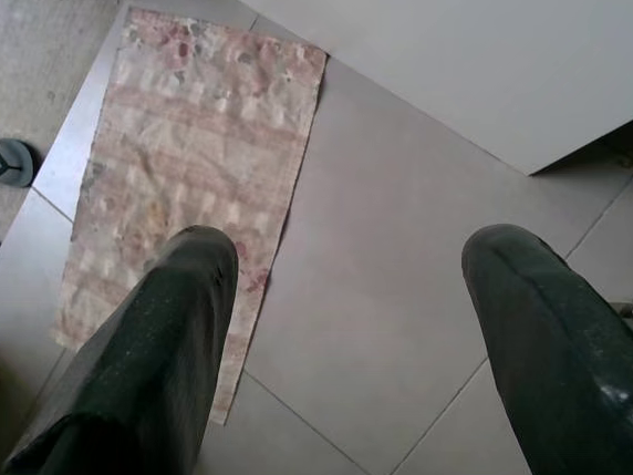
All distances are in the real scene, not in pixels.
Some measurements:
> How much distance lies between the point at (144, 236) and the point at (384, 207), point to point?
Roughly 0.419 m
> Of the point at (384, 207) and the point at (54, 165), which has the smaller depth?
The point at (384, 207)
> How far back from the lens is the point at (144, 236)?
Roughly 0.782 m
> What distance separates the point at (277, 436) from the camera?
Roughly 0.744 m
